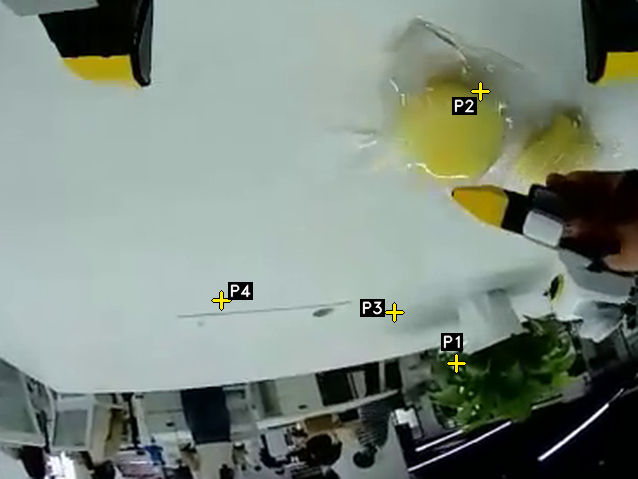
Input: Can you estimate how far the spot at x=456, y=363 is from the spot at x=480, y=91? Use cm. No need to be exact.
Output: About 70 cm, straight-line.
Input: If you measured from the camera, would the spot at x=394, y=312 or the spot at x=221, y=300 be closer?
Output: Closer: the spot at x=221, y=300
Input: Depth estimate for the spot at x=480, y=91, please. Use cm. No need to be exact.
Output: Close to 27 cm.
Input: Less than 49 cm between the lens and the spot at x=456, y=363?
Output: No
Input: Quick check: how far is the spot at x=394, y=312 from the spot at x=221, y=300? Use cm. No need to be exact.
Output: Roughly 40 cm.
